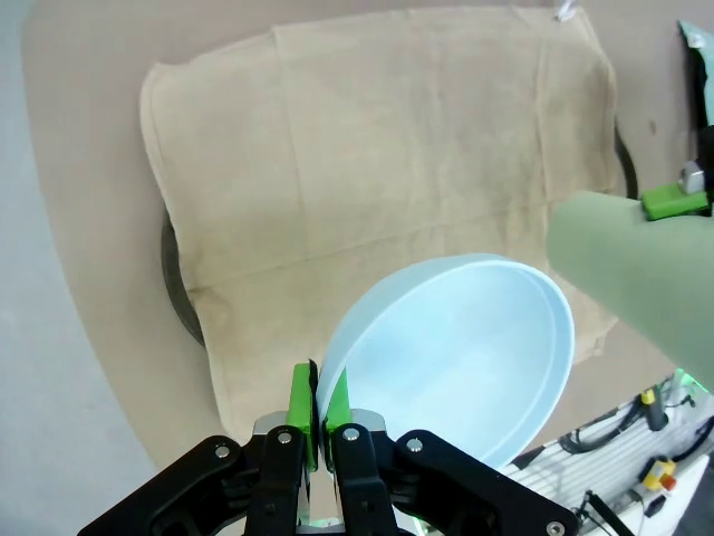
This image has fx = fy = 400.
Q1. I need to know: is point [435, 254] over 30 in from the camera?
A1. No.

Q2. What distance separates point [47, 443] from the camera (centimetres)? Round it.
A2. 32 cm.

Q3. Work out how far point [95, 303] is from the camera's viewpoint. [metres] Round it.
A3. 0.30 m.

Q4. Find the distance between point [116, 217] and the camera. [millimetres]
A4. 283 mm.

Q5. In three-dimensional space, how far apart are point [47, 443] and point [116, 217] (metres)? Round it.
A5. 0.28 m.

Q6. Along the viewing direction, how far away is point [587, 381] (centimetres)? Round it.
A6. 42 cm.

